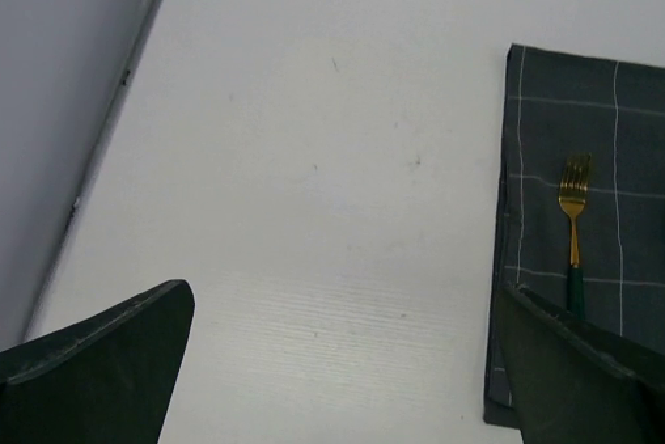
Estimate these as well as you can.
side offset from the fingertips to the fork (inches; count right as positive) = 7.9
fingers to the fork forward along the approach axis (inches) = 10.2
